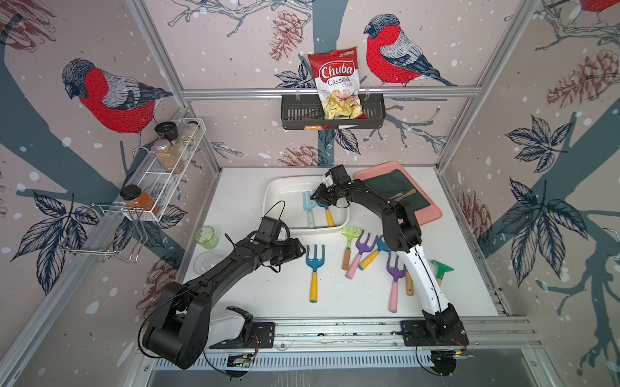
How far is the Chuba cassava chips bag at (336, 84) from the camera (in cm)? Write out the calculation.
Edge pixels: (332, 50), (341, 119)
Actual span: about 24.1 cm
Span in pixels = sqrt((341 - 332)^2 + (119 - 50)^2) = 70 px
Focal length: about 230 px
Depth = focal length * actual span / span in pixels = 230 * 24.1 / 70 = 79.2 cm
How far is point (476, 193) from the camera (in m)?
1.009
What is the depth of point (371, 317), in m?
0.794
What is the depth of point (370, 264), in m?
0.894
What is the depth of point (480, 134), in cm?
98.6
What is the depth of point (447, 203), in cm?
108.7
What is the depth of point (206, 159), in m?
1.192
